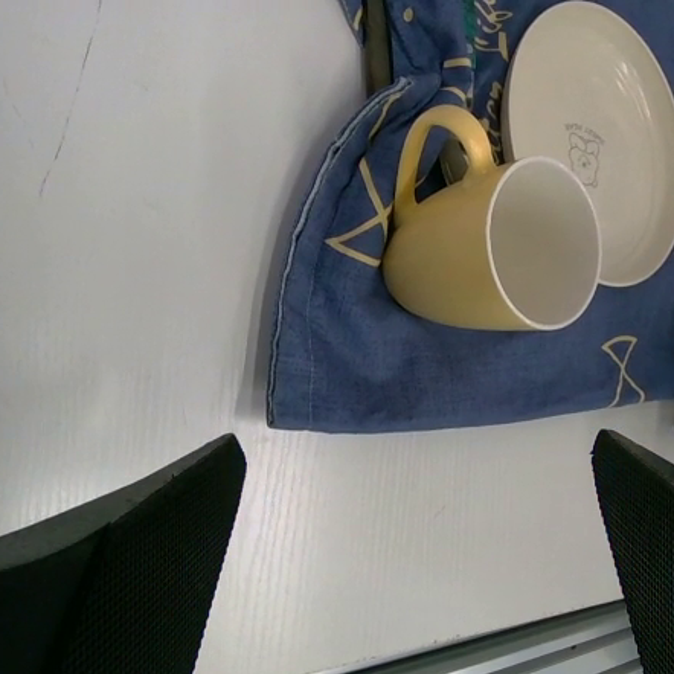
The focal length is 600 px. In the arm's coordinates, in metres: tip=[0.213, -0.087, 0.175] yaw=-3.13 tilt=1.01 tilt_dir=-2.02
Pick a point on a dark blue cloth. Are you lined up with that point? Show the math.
Dark blue cloth: pixel (359, 365)
Where the gripper would land if lowered straight down: (215, 403)
Offset right in the picture ~ 0.074 m
Offset up in the picture ~ 0.017 m
Picture right, in the arm's axes = (cos(yaw), sin(yaw)) = (cos(-3.13), sin(-3.13)) = (-1.000, -0.012)
Picture up, in the arm's axes = (-sin(yaw), cos(yaw)) = (0.012, -1.000)
Move = offset right * picture right + offset up * picture up = 0.074 * (-1.000, -0.012) + 0.017 * (0.012, -1.000) = (-0.074, -0.018) m
New position = tip + move = (0.213, -0.087) + (-0.074, -0.018) = (0.139, -0.105) m
Distance to move = sqrt((-0.074)**2 + (-0.018)**2) = 0.076 m
Lined up (within 0.02 m)? 0.076 >= 0.02, so no
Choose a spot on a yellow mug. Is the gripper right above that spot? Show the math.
Yellow mug: pixel (467, 267)
Where the gripper would land if lowered straight down: (215, 403)
Offset right in the picture ~ 0.088 m
Offset up in the picture ~ 0.062 m
Picture right, in the arm's axes = (cos(yaw), sin(yaw)) = (cos(-3.13), sin(-3.13)) = (-1.000, -0.012)
Picture up, in the arm's axes = (-sin(yaw), cos(yaw)) = (0.012, -1.000)
Move = offset right * picture right + offset up * picture up = 0.088 * (-1.000, -0.012) + 0.062 * (0.012, -1.000) = (-0.087, -0.063) m
New position = tip + move = (0.213, -0.087) + (-0.087, -0.063) = (0.126, -0.150) m
Distance to move = sqrt((-0.087)**2 + (-0.063)**2) = 0.107 m
Lined up (within 0.02 m)? 0.107 >= 0.02, so no
